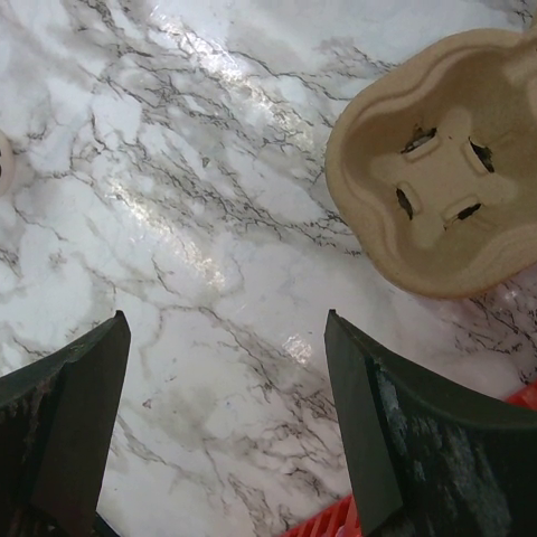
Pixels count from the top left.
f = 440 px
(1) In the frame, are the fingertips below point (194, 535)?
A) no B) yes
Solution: A
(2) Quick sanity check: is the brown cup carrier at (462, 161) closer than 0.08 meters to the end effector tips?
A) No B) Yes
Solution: A
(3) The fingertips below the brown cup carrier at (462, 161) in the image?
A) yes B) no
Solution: A
